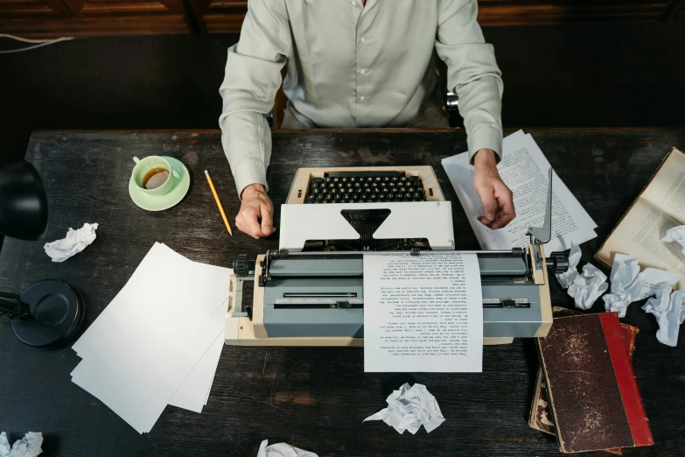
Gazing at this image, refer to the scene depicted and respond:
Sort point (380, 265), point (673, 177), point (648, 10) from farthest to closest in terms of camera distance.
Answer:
point (648, 10) > point (673, 177) > point (380, 265)

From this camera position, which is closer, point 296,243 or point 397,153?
point 296,243

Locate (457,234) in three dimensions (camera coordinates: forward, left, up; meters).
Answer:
(1.38, -0.35, -0.02)

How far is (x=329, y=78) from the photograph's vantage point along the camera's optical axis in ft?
5.14

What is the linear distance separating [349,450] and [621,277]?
873mm

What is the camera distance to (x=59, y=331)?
1.24 metres

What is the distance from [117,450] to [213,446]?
24 cm

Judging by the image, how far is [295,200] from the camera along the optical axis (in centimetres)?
130

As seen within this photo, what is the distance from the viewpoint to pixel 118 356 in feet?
4.09

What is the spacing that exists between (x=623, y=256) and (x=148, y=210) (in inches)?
55.6

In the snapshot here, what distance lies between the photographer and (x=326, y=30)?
4.70ft

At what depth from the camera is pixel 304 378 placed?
47.4 inches

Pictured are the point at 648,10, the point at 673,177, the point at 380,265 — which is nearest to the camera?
the point at 380,265

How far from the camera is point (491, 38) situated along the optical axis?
288 cm

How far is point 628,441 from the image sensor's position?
108 cm

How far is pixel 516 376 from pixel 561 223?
19.2 inches

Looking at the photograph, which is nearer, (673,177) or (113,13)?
(673,177)

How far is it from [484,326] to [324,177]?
2.04ft

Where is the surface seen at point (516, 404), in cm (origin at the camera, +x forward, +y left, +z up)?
(116, -45, -45)

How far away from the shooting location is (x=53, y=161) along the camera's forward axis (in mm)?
1506

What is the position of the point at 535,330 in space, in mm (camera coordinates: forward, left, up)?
(1032, -439, -231)

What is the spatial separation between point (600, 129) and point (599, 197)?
0.26 m

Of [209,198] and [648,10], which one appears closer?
[209,198]
